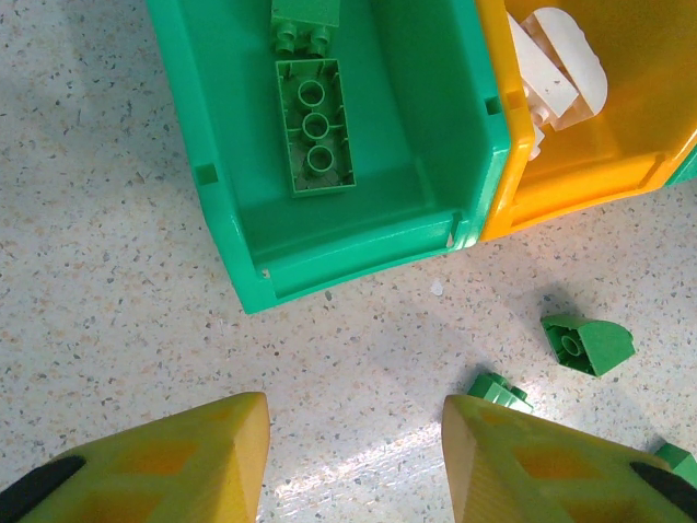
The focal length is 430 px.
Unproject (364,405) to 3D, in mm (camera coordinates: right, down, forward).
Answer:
(9, 80, 237)

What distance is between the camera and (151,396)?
21.4 cm

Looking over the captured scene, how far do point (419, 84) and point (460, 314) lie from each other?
128 mm

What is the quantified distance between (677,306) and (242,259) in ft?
0.952

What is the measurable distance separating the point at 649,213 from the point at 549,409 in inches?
5.69

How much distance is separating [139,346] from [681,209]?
34.5 centimetres

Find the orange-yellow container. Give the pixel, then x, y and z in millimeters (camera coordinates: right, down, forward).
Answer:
(595,185), at (129, -40, 221)

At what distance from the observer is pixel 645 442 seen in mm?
277

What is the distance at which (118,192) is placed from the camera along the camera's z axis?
21.0 cm

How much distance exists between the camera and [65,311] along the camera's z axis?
0.673 feet

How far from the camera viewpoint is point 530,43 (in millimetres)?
218

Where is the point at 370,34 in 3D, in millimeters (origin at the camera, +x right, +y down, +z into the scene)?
(12, -125, 232)

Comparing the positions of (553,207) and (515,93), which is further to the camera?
(553,207)

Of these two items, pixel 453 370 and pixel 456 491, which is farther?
pixel 453 370

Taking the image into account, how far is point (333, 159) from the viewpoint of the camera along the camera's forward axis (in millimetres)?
207

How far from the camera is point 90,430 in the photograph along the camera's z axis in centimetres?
20.8

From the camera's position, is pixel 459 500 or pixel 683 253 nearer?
pixel 459 500

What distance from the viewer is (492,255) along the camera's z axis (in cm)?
25.4
